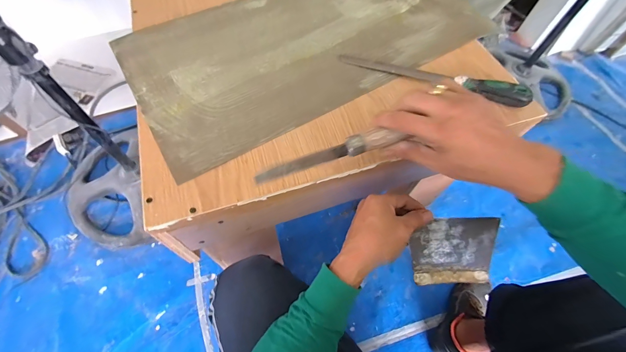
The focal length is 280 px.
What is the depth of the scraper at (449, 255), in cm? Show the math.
Edges: (408, 244), (494, 244)
True span ≈ 13.1 cm
Span in pixels = 494 - 408 = 86 px
Distance from the camera = focal length · true span / span in pixels = 280 · 13.1 / 86 = 42.7 cm
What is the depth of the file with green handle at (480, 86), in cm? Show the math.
Edges: (341, 62), (532, 94)
True span ≈ 31.5 cm
Span in pixels = √((532 - 341)² + (94 - 62)²) = 194 px
Distance from the camera = focal length · true span / span in pixels = 280 · 31.5 / 194 = 45.5 cm
